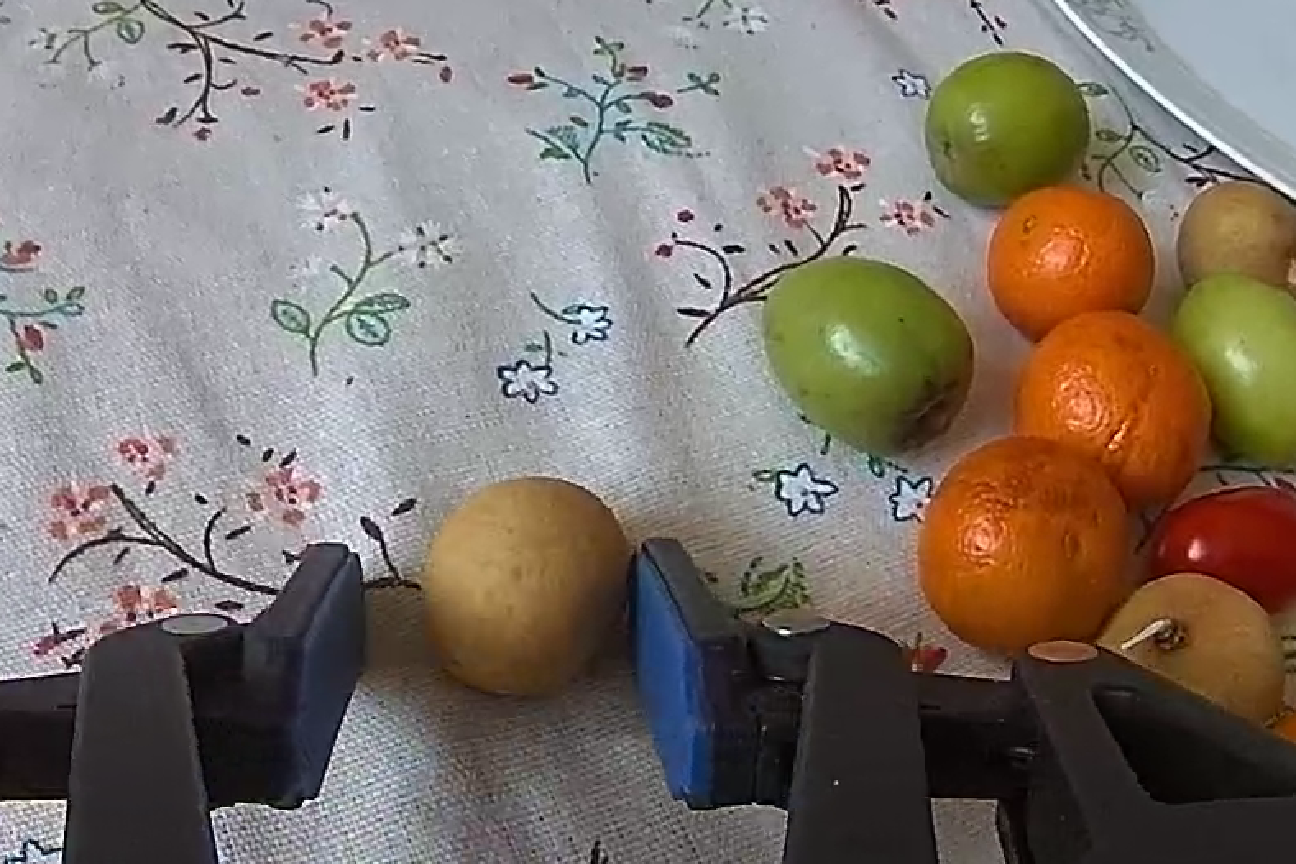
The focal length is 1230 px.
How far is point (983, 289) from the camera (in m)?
0.212
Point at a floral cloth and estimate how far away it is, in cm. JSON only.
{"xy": [240, 64], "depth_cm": 24.4}
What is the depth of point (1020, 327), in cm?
19.9
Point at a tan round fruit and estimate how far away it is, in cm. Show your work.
Position in the image: (524, 582)
Opposite edges: (504, 696), (542, 476)
Size in pixels = sqrt((542 - 504)^2 + (696 - 476)^2) = 223 px
Physical size: about 2.9 cm
Depth = focal length * physical size / size in pixels = 1230 * 2.9 / 223 = 16.0 cm
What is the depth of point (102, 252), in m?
0.208
